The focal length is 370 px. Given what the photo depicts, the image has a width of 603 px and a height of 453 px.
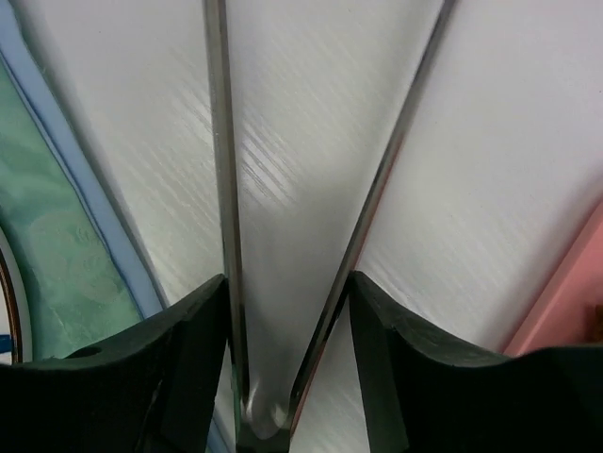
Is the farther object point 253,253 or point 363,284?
point 253,253

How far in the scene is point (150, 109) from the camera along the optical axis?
14.6 cm

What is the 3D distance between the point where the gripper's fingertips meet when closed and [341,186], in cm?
4.2

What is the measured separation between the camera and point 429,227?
151 millimetres

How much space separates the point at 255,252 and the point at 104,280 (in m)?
0.059

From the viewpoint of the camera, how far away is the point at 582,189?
0.152 m

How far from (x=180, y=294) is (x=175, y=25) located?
0.349 ft

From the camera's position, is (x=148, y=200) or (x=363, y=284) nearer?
(x=363, y=284)

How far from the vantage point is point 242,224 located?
14.9 cm

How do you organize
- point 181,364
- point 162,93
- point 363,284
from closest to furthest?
point 181,364 → point 363,284 → point 162,93

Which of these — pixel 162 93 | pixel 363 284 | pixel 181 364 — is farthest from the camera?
pixel 162 93

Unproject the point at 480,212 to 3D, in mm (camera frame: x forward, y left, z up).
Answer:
(151, -72, 7)

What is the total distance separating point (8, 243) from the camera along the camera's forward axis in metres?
0.135

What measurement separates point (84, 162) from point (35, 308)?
5.7 centimetres

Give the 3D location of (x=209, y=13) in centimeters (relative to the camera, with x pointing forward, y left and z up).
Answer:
(14.4, 3.7, 8.4)

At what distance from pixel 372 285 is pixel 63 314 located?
0.116 m

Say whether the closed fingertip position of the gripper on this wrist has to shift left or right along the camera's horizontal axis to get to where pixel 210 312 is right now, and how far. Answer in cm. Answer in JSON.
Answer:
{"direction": "left", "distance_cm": 2.2}

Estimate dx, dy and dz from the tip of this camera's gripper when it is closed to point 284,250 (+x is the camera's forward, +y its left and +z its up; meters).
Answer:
(0.001, 0.003, 0.011)

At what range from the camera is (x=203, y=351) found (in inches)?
3.93

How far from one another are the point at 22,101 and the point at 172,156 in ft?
0.186

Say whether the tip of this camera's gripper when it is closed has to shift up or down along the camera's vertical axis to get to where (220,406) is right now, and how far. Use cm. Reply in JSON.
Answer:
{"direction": "down", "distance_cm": 5.2}

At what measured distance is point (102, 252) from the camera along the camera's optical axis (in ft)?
0.469

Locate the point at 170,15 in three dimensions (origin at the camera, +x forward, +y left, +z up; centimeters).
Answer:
(14.4, 5.2, 8.3)

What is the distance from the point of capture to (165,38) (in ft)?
0.474

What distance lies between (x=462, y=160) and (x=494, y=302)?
0.197 ft

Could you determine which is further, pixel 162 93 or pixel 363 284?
pixel 162 93

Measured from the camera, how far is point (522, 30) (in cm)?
14.8
